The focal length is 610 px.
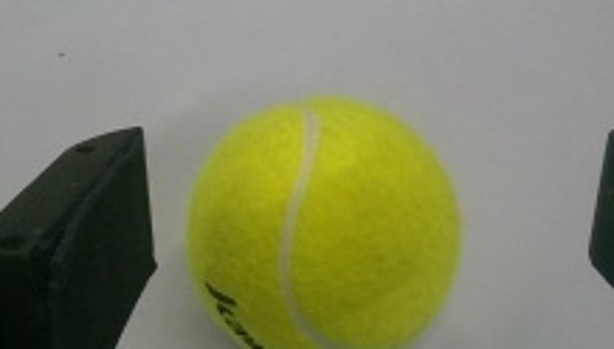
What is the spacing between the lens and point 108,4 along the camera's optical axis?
0.699ft

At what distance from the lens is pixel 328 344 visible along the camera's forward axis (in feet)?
0.432

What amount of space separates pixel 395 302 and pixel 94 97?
121 mm

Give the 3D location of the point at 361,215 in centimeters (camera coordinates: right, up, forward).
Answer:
(1.1, -0.8, 12.3)

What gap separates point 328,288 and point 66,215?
0.063 m

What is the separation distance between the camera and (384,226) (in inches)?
4.89

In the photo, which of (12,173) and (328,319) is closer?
(328,319)

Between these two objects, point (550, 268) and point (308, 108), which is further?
point (550, 268)

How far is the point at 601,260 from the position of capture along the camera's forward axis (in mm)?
101

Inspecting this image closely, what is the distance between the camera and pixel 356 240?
0.123 metres

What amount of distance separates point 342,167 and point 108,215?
0.055 meters

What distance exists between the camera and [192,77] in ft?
0.678

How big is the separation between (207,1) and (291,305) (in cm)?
13.6

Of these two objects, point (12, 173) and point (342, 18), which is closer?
point (12, 173)

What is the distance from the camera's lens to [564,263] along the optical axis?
203 mm

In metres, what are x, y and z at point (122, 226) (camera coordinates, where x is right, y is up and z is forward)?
(-0.026, -0.007, 0.087)

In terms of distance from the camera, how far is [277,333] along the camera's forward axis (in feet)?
0.431
